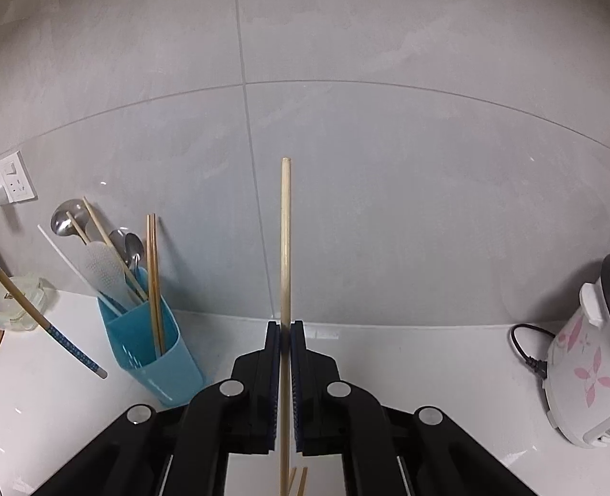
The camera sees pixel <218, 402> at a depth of 69 mm.
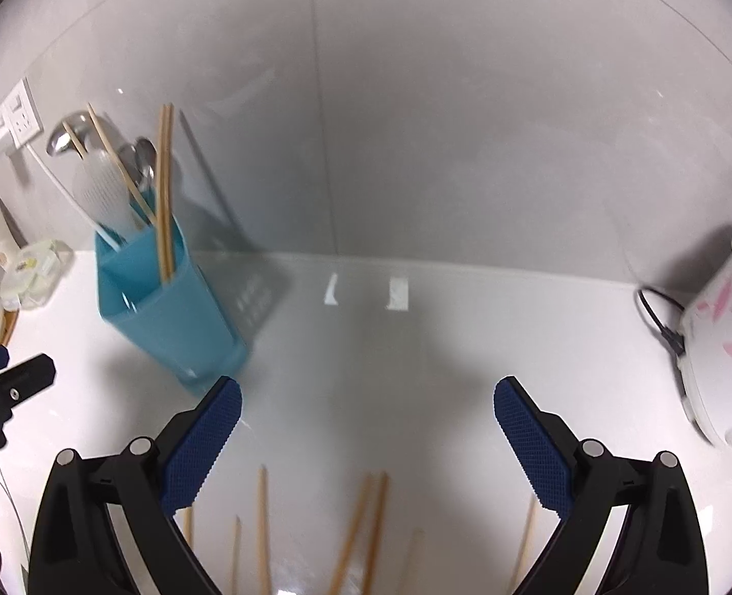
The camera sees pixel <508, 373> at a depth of 269 mm.
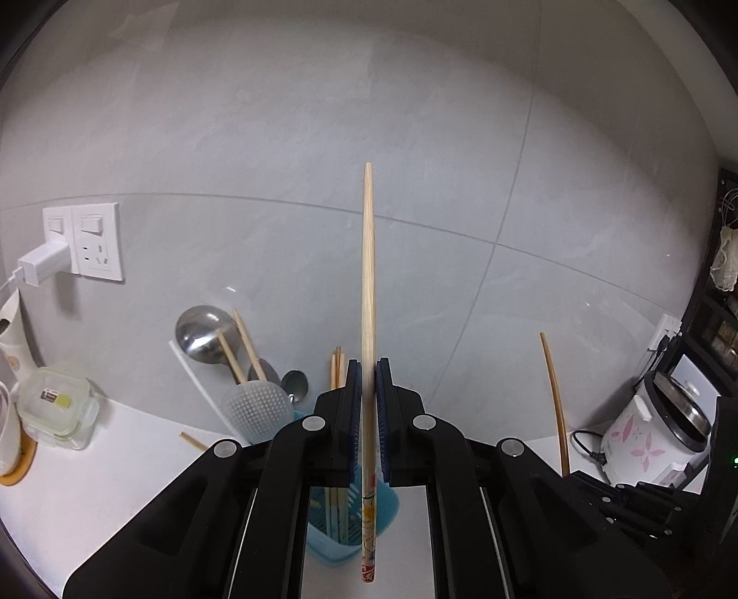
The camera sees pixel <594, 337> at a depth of 334 mm.
